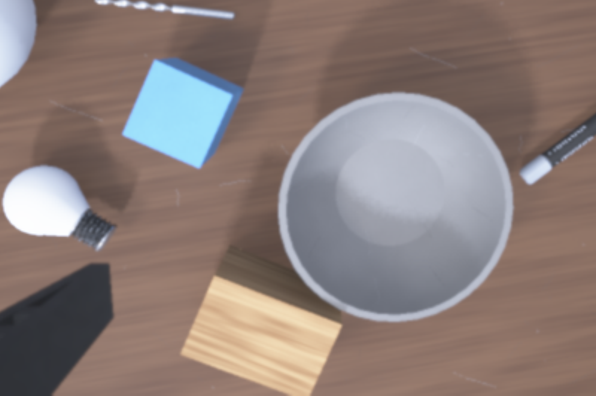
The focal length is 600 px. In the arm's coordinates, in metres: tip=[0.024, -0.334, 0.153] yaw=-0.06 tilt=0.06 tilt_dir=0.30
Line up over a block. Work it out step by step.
Block: at (182, 110)
Where the gripper would land: (346, 153)
Gap right in the picture ≈ -0.065 m
Gap up in the picture ≈ 0.023 m
Picture right, in the arm's axes = (cos(yaw), sin(yaw)) = (cos(-0.06), sin(-0.06)) = (0.998, -0.060)
Picture up, in the arm's axes = (-sin(yaw), cos(yaw)) = (0.060, 0.998)
Move = gap right × picture right + gap up × picture up = -0.065 × (0.998, -0.060) + 0.023 × (0.060, 0.998) = (-0.063, 0.027) m
Target = tip + move = (0.024, -0.334) + (-0.063, 0.027) = (-0.039, -0.307) m
Length of the move = √((-0.063)² + 0.027²) = 0.069 m
Lined up already (within 0.02 m)? 0.069 ≥ 0.02, so no
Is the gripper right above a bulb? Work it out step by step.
Bulb: at (54, 207)
Where the gripper would land: (346, 153)
Gap right in the picture ≈ -0.119 m
Gap up in the picture ≈ -0.017 m
Picture right, in the arm's axes = (cos(yaw), sin(yaw)) = (cos(-0.06), sin(-0.06)) = (0.998, -0.060)
Picture up, in the arm's axes = (-sin(yaw), cos(yaw)) = (0.060, 0.998)
Move = gap right × picture right + gap up × picture up = -0.119 × (0.998, -0.060) + (-0.017) × (0.060, 0.998) = (-0.120, -0.010) m
Target = tip + move = (0.024, -0.334) + (-0.120, -0.010) = (-0.096, -0.344) m
Length of the move = √((-0.120)² + (-0.010)²) = 0.120 m
Lined up (within 0.02 m)? 0.120 ≥ 0.02, so no
